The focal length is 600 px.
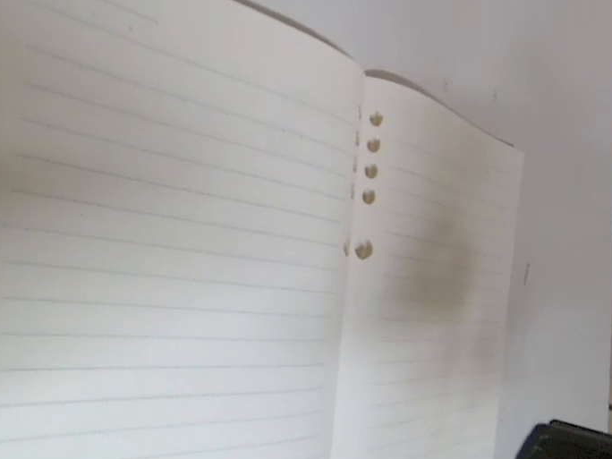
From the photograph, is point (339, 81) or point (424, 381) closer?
point (339, 81)

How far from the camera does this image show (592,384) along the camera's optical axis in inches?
18.73

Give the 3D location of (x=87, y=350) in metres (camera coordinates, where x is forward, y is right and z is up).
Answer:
(0.148, -0.058, -0.030)

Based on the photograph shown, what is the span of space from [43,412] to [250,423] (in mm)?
77

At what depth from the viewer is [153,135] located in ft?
0.536

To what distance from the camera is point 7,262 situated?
0.130 meters

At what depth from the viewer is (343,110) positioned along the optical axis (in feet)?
0.759

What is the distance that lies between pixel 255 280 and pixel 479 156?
16.2 centimetres

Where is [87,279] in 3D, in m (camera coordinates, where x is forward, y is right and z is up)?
(0.148, -0.058, -0.012)

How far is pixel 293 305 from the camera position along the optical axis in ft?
0.696

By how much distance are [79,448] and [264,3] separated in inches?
5.48

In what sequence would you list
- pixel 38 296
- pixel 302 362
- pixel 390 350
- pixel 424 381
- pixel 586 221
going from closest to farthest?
pixel 38 296
pixel 302 362
pixel 390 350
pixel 424 381
pixel 586 221

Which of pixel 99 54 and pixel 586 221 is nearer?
pixel 99 54

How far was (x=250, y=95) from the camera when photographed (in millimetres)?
193

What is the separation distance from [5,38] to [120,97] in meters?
0.033

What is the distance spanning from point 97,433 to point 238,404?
53 millimetres

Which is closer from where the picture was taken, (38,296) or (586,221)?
(38,296)

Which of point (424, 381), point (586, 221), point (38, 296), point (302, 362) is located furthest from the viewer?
point (586, 221)

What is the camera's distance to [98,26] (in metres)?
0.148

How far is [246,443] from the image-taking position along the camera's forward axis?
196 millimetres

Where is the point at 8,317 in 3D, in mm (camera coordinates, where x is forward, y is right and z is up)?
(131, -71, -20)

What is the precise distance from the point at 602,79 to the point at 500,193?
0.580 ft

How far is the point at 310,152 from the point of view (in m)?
0.217
